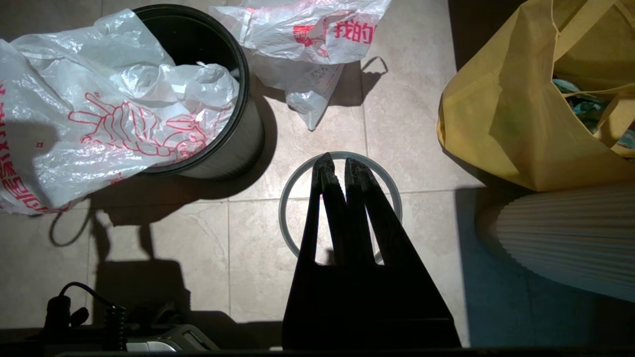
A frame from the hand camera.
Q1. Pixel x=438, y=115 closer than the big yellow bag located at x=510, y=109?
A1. no

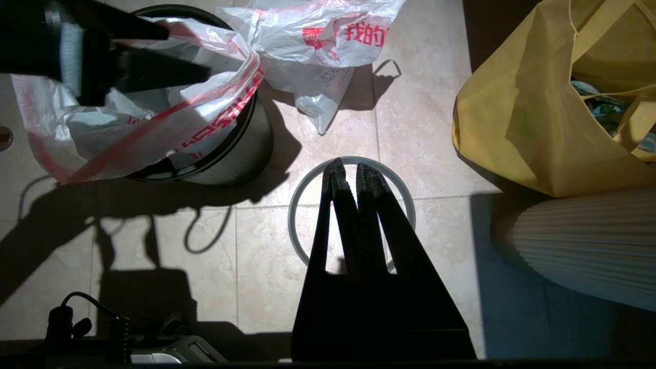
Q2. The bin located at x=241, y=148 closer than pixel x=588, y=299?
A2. yes

